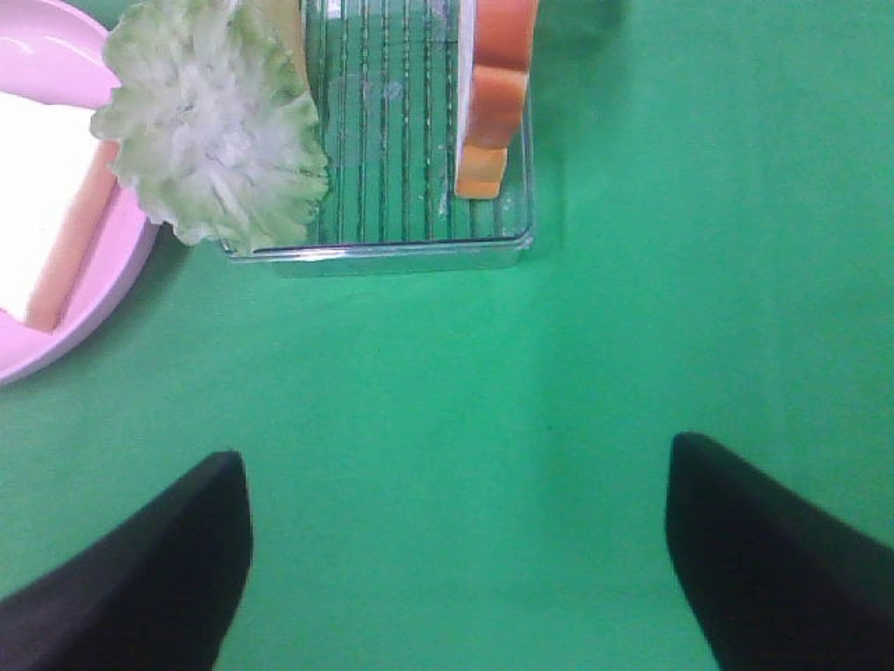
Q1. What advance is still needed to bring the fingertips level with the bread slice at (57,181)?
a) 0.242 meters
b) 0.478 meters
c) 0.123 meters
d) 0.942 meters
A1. a

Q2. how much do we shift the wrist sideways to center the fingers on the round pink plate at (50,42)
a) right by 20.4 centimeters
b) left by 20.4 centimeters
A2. b

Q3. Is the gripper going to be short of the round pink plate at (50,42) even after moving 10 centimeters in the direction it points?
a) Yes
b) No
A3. a

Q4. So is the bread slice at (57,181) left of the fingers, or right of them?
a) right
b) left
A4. b

